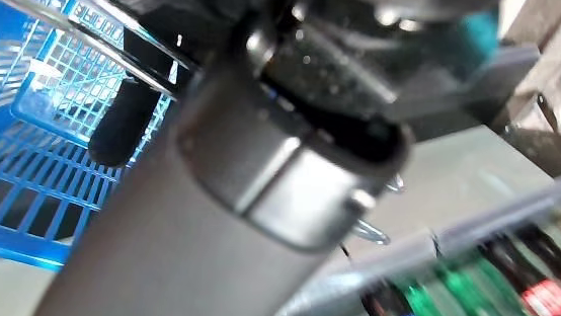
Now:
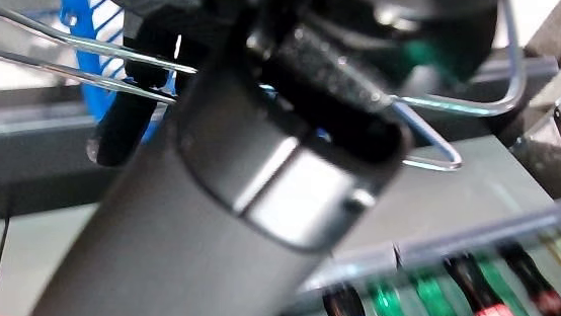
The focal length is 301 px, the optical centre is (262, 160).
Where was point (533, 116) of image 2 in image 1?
[517, 104]
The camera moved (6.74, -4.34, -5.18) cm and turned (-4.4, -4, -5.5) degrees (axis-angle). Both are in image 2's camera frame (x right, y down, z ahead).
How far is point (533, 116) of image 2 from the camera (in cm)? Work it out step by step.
Same point in image 1: (517, 104)
Lens distortion: small
With the camera's turn undone = (517, 104) rotated by (4.4, 4, 5.5) degrees = (566, 103)
Parallax in x = 566 − 533 = 33 px
Pixels from centre = 566 − 262 = 304 px
Depth = (focal length × move right − pixels from centre × move ahead) / parallax = (301 × 6.74 − 304 × (-5.18)) / 33 = (2028.74 − (-1574.72)) / 33 = 3603.46 / 33 = 109.2 cm
